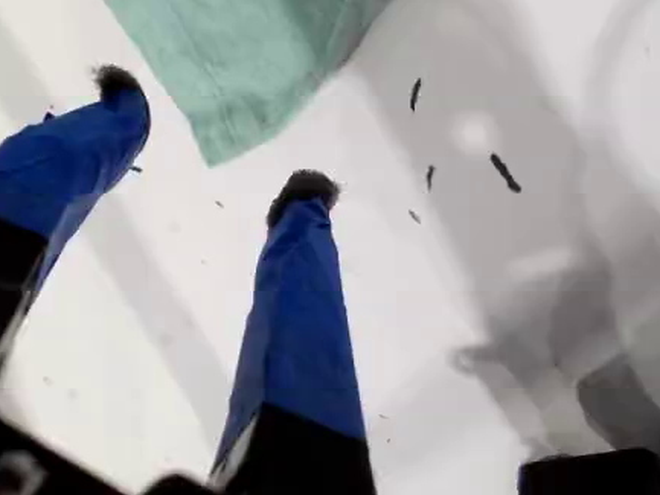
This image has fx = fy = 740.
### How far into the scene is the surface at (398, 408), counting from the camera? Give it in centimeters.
31.4 cm

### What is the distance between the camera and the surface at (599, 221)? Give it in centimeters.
24.9 cm

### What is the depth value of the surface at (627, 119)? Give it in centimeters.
23.2 cm

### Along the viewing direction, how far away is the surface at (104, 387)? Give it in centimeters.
38.7 cm

